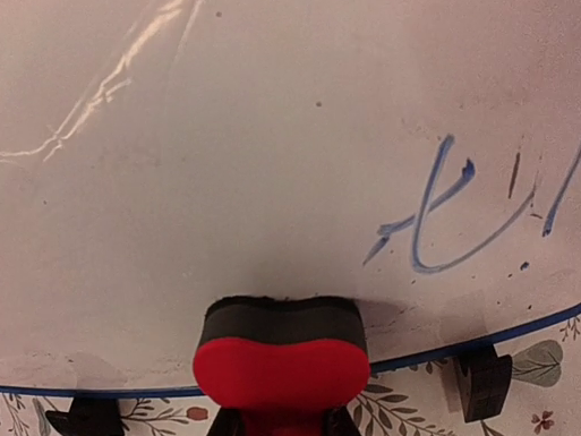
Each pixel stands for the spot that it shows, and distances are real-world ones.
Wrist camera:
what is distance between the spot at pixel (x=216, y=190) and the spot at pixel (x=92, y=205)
Around 2.6 centimeters, point to point.
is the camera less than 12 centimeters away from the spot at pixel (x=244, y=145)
yes
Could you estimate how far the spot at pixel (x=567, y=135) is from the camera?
Around 6.4 centimeters.
